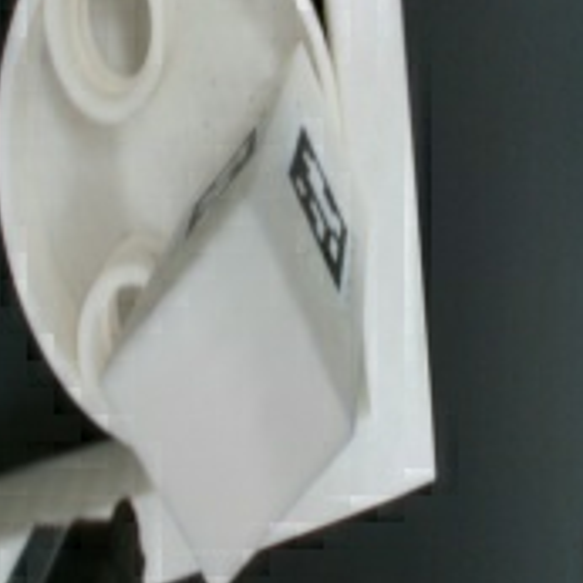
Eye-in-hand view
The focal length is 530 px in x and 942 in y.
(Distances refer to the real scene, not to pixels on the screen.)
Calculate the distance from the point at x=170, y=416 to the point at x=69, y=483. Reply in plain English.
They're about 10.6 cm apart.

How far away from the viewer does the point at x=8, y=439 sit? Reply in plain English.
Around 20.7 cm.

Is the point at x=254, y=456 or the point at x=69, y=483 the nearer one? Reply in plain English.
It looks like the point at x=254, y=456 is nearer.

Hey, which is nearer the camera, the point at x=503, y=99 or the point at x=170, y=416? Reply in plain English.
Closer: the point at x=170, y=416

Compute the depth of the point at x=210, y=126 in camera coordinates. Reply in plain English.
Somewhere near 17.9 cm.

